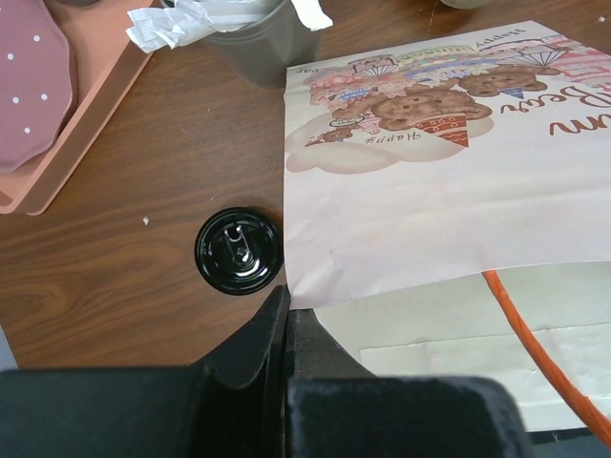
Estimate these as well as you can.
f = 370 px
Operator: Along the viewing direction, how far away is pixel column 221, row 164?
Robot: ~15.8 inches
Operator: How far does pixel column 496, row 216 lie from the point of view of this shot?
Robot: ~5.5 inches
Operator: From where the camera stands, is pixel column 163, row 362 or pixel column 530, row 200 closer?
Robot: Pixel column 530, row 200
